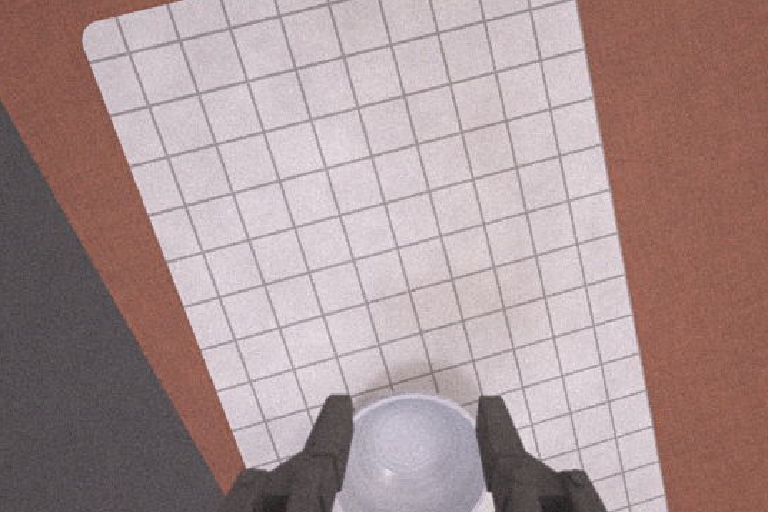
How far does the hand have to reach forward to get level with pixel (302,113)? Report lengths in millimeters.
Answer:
approximately 181 millimeters
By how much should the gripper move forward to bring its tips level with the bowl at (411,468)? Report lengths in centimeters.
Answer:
approximately 9.9 centimeters
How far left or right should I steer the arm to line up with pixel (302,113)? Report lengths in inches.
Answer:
left: 3.2 inches
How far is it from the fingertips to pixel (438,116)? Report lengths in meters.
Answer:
approximately 0.214 meters
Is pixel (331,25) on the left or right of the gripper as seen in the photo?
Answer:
left
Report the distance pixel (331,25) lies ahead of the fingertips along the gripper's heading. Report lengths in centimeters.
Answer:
approximately 20.1 centimeters
